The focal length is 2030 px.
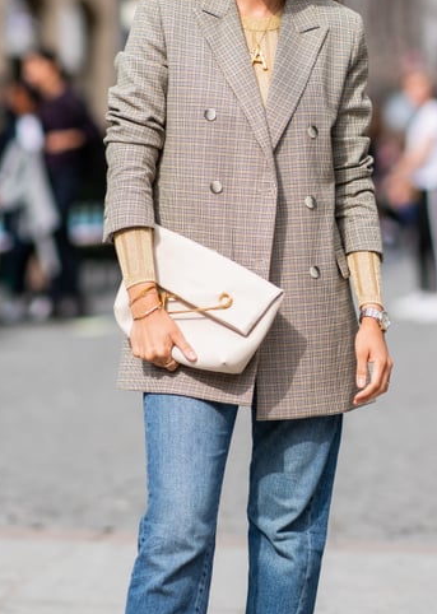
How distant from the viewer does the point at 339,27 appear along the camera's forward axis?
151 inches

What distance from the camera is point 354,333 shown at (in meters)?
3.85

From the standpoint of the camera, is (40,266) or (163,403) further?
(40,266)

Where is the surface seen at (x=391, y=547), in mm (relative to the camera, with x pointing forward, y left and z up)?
(6330, -541, -750)

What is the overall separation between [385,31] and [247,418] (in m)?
42.7

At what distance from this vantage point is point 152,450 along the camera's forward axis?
3.65 metres

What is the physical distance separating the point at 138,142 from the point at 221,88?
184mm

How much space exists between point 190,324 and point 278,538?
47 cm

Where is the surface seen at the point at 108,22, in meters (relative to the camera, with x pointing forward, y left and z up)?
(29.75, 1.61, 4.18)

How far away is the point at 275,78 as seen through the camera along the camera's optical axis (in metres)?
3.72

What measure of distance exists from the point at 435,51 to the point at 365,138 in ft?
186

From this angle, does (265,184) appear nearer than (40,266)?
Yes

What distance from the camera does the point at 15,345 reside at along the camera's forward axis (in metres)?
13.2

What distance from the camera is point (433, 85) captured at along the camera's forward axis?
1613 centimetres

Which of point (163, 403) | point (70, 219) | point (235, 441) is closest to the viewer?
point (163, 403)

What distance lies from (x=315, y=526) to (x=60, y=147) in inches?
451

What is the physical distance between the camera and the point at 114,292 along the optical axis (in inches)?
706

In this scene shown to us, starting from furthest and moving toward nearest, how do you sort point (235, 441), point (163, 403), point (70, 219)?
point (70, 219) > point (235, 441) > point (163, 403)

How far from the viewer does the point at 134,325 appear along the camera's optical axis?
3601 mm

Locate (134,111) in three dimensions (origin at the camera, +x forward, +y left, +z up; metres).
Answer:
(3.66, 0.15, 0.35)

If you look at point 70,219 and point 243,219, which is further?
point 70,219

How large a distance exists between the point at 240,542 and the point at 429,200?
8723mm

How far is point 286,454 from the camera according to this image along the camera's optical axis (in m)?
3.76
